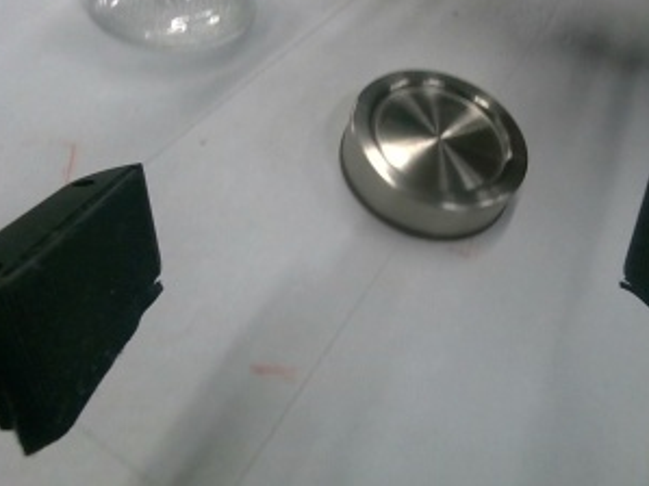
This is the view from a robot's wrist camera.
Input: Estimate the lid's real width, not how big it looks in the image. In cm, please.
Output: 6.8 cm
